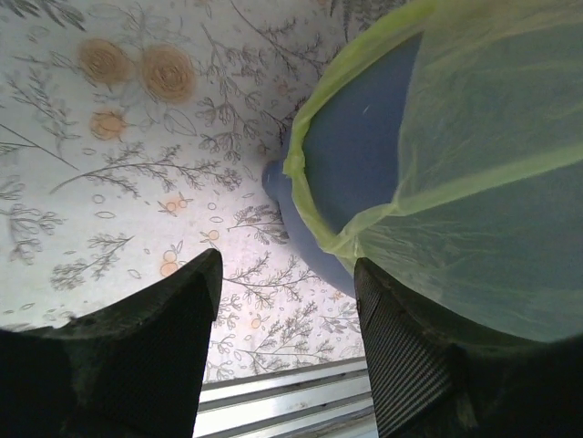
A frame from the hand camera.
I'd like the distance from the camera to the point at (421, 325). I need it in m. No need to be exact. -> 0.08
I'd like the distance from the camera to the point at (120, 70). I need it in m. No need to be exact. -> 0.23
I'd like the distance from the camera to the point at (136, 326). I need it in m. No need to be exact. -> 0.08
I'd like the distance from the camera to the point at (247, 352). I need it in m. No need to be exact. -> 0.31
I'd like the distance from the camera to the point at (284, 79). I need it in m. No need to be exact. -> 0.30
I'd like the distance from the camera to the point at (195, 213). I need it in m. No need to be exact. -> 0.27
